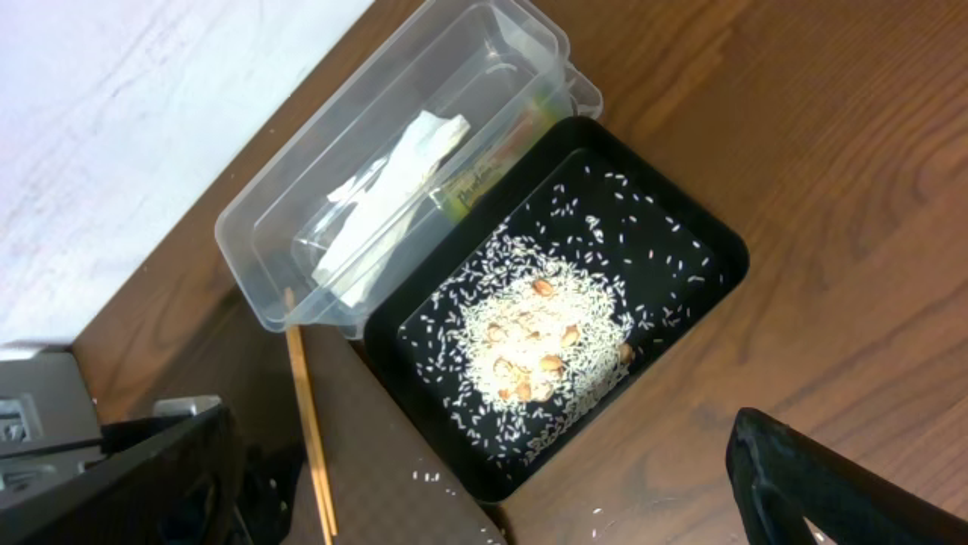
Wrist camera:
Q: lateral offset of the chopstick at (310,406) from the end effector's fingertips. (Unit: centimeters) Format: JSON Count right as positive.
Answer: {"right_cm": -16.5}
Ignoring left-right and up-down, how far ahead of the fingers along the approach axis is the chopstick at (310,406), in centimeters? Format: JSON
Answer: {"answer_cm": 30.2}
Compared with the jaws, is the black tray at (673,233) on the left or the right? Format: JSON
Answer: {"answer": "right"}
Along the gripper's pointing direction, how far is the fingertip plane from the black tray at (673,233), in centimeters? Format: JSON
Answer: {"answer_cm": 29.3}
